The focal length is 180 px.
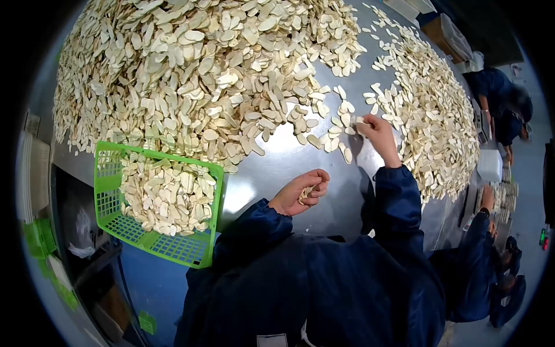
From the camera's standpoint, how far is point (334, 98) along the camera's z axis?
1.308 ft

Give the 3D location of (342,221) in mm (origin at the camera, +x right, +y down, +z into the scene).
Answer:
(142, 97, 438)

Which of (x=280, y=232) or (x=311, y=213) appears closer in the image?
(x=280, y=232)

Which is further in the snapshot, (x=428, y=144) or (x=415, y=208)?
(x=428, y=144)

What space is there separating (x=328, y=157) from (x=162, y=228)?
0.428 metres

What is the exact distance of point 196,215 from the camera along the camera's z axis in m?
0.354

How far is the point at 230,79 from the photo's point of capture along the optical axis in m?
0.259

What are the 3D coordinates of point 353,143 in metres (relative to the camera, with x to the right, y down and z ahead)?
(0.168, -0.102, 0.420)

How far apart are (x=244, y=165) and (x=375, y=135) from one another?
29.4cm

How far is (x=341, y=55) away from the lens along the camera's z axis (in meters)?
0.369

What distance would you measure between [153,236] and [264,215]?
28.1 centimetres

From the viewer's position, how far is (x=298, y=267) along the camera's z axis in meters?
0.225

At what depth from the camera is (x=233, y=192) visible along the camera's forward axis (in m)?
0.388

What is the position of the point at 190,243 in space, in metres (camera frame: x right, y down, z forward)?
(-0.226, 0.140, 0.359)

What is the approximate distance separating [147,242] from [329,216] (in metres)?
0.444

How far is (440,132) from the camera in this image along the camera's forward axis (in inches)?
15.90

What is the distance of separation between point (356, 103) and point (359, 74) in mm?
105

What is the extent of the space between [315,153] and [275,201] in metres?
0.145

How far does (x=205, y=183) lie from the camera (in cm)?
35.9

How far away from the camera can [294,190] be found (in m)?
0.352

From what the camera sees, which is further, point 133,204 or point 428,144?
point 428,144
